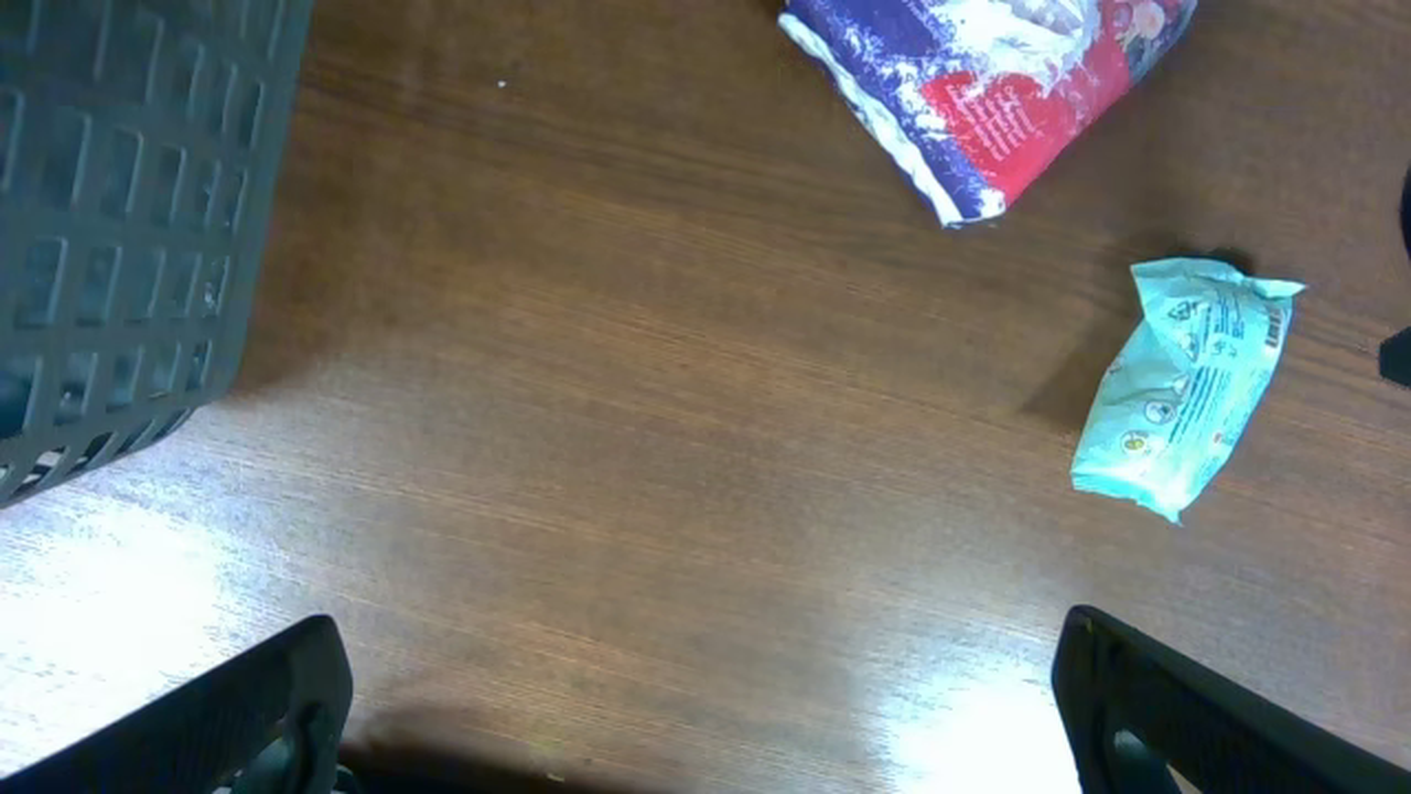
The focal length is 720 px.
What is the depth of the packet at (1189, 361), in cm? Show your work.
True span: about 12.2 cm
Endpoints: (1142, 504), (1222, 263)
Apparent span = sqrt((1222 - 1142)^2 + (504 - 263)^2) = 254 px
Distance from the camera = focal length * true span / apparent span = 720 * 12.2 / 254 = 34.6 cm
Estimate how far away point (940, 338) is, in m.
0.359
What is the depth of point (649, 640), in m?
0.372
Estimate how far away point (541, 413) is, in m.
0.358
